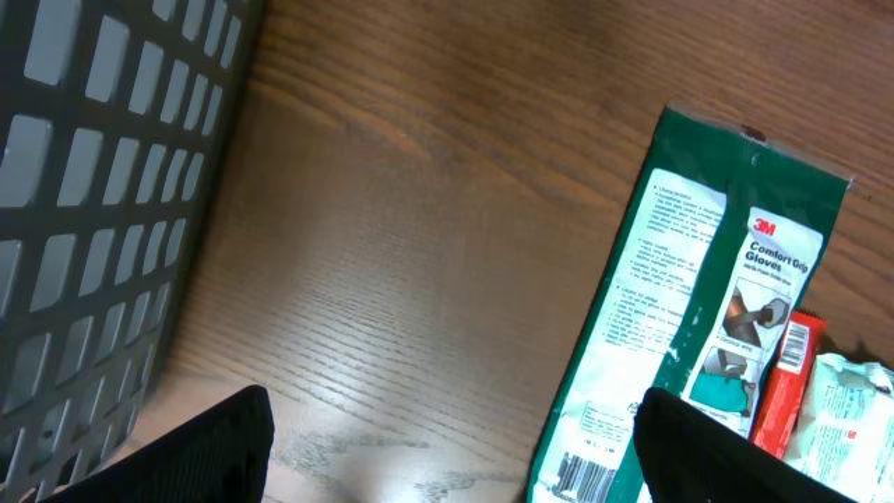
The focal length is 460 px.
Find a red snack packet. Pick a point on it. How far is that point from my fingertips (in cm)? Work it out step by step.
Where the fingertips would meet: at (445, 412), depth: about 9.5 cm
Red snack packet: at (789, 375), depth: about 30.2 cm
Ahead = object depth - fingertip depth = 30.2 - 9.5 = 20.7 cm
Right of the fingertips: about 22.9 cm
Down from the fingertips: about 4.9 cm
Straight-line distance = sqrt(ahead^2 + right^2 + down^2) = sqrt(20.7^2 + 22.9^2 + 4.9^2) = 31.3 cm
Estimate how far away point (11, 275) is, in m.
0.136
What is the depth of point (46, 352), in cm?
16.4
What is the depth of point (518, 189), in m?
0.296
